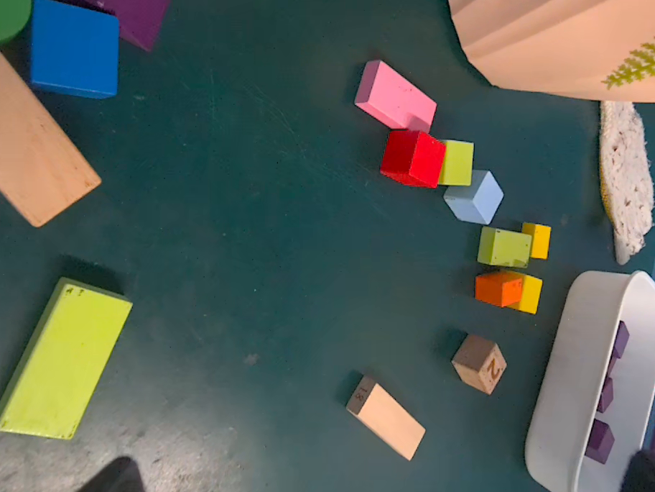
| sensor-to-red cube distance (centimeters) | 32 |
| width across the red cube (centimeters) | 4 |
